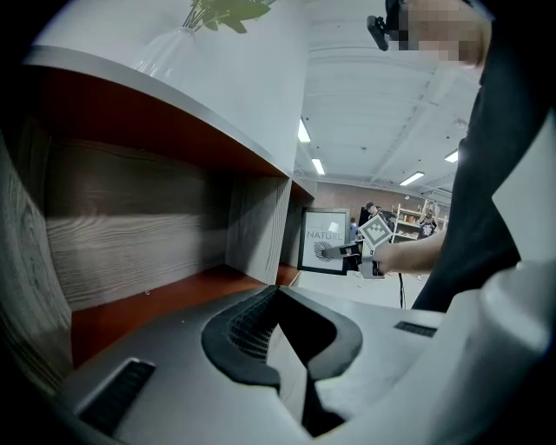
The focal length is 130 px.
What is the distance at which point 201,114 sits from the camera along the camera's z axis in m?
0.064

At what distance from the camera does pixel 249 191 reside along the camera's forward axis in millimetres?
250

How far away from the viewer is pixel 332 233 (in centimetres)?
38.0

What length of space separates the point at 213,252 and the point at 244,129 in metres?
0.280

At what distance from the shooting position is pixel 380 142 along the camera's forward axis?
2.077 meters

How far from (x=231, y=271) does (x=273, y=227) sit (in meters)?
0.135

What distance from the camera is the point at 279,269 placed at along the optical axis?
444 millimetres

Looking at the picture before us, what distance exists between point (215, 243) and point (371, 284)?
301.1 cm

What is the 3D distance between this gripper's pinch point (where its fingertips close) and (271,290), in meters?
0.018

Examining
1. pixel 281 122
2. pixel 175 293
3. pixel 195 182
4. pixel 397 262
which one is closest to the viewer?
pixel 175 293

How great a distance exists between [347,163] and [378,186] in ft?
6.079

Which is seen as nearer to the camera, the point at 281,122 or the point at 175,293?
the point at 175,293

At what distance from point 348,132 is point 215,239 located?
308.5cm

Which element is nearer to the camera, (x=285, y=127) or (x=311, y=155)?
(x=285, y=127)

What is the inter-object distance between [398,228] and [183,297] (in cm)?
520.0

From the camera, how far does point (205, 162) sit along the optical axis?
171 millimetres

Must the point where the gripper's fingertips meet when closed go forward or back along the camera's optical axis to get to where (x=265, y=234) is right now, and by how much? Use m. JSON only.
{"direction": "forward", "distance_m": 0.130}

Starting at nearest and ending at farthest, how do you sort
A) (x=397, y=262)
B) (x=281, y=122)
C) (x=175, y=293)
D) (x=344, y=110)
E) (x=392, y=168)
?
1. (x=175, y=293)
2. (x=397, y=262)
3. (x=281, y=122)
4. (x=344, y=110)
5. (x=392, y=168)

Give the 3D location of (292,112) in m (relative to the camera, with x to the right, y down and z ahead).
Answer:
(0.060, -0.457, 0.448)

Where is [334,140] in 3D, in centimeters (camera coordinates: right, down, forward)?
(129.6, -189.9, 259.6)

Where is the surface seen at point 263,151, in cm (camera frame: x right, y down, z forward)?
(-1.6, -7.9, 13.5)

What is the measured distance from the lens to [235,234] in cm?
27.2

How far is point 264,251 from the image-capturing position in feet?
0.796

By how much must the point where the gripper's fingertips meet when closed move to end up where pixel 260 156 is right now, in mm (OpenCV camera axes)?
(-27, -125, 23)

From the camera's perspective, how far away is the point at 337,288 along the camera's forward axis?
1.979 metres

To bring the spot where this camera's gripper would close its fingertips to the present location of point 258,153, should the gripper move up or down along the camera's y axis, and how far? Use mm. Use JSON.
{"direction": "up", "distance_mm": 126}
